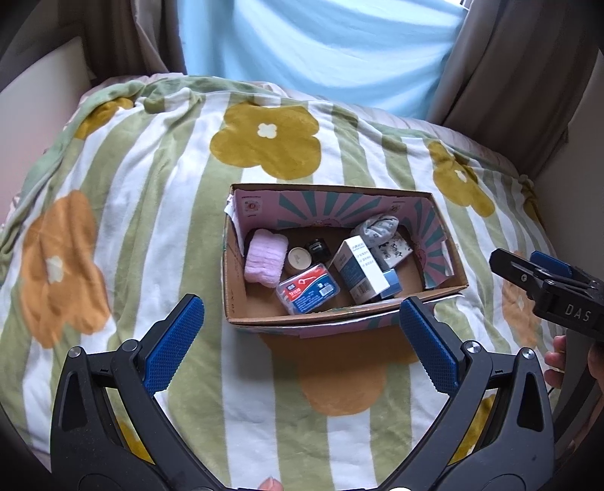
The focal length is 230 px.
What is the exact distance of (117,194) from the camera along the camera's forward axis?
30.7 centimetres

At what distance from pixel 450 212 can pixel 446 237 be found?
231mm

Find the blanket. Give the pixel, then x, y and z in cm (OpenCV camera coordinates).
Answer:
(132, 227), at (-27.8, -1.0, 31.0)

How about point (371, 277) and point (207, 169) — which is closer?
point (371, 277)

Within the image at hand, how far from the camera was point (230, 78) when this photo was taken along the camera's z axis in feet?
2.555

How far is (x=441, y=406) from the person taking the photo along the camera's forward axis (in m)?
0.248

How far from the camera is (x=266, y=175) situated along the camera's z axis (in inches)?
17.22

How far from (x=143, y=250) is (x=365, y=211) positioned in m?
0.360

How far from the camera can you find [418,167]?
0.559 metres

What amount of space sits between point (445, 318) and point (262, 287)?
311 millimetres

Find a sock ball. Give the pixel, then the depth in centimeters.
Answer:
(378, 229), 34.4 centimeters

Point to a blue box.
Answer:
(392,283)

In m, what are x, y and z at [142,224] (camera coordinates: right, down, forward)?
(-0.261, -0.015, 0.319)

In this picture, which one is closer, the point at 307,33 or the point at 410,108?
the point at 307,33

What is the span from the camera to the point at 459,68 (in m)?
0.555

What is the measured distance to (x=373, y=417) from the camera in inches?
9.99

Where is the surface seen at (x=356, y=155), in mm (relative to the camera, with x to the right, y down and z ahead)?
(126, -180, 516)

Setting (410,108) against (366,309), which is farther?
(410,108)

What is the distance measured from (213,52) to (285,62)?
30.0cm

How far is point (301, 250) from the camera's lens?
1.116 feet

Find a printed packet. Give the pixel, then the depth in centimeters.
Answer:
(395, 249), 36.9 centimeters
